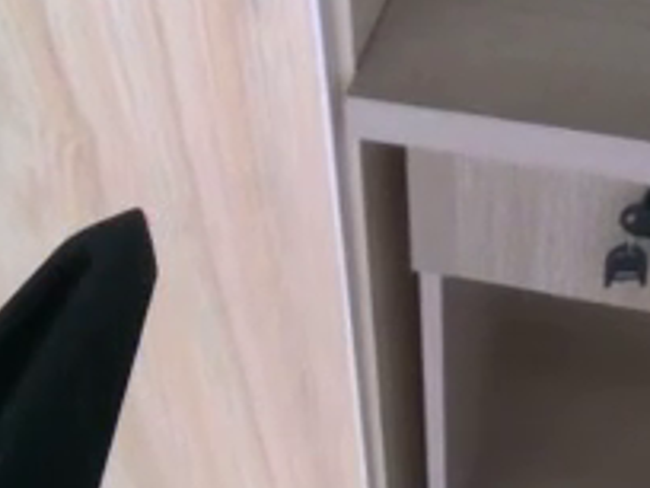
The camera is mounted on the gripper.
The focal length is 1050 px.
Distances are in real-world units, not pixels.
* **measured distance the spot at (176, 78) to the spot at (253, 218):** 10.2 centimeters
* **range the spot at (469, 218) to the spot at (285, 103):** 12.6 centimeters
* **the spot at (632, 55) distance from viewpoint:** 55.9 centimeters
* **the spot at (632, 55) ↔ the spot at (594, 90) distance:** 3.8 centimeters
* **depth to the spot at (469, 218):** 60.0 centimeters
